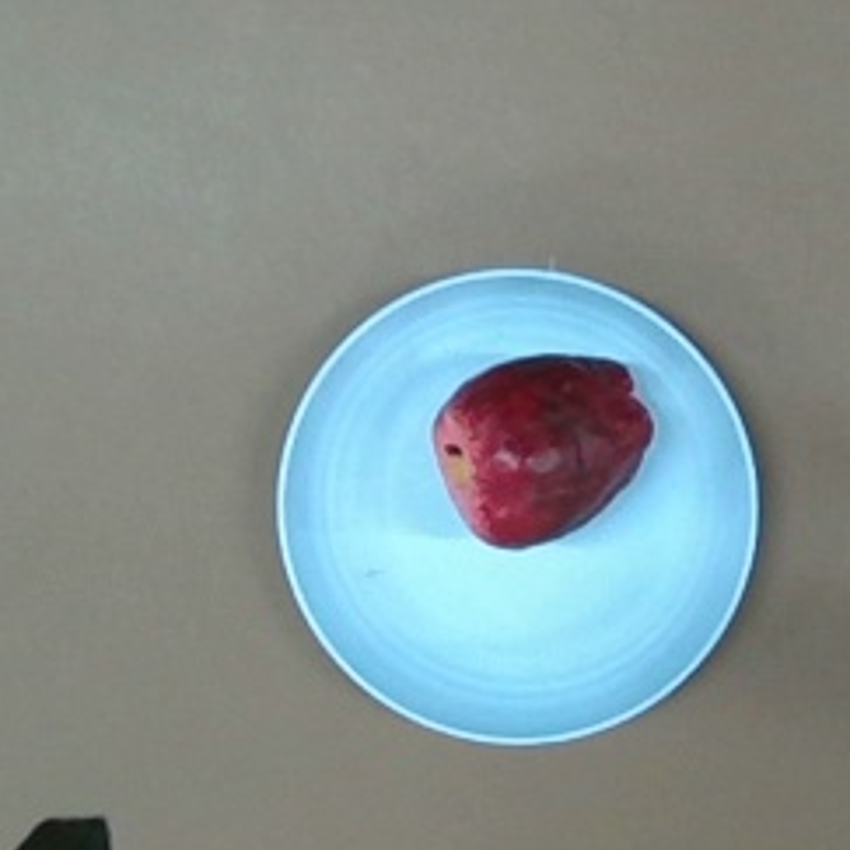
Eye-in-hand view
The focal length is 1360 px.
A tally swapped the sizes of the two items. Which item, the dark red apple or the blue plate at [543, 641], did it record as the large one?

the dark red apple

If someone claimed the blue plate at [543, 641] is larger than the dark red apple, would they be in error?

no

